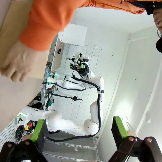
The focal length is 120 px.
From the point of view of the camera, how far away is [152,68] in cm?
187.5

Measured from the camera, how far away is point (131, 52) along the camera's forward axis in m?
2.679

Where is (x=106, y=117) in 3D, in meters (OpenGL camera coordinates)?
(0.754, -1.054, -3.365)

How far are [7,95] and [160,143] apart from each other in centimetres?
185.3

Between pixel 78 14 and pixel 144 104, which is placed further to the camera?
pixel 78 14

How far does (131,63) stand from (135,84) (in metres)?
0.541

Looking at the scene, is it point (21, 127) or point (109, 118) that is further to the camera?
point (109, 118)

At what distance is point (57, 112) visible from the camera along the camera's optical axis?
1.011 meters

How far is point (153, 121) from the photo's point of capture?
5.277ft

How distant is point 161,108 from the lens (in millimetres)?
1490

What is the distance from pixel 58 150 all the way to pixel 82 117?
1198 mm

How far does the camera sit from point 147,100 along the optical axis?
1861mm

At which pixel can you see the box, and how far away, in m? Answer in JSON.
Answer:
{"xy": [13, 36], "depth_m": 0.311}

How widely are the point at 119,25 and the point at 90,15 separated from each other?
2.298 ft

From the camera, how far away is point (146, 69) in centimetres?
203.4

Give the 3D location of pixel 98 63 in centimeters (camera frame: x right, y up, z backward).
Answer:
(45.5, 45.1, -308.3)

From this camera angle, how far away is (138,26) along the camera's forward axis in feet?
7.313

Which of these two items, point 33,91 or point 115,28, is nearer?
point 33,91
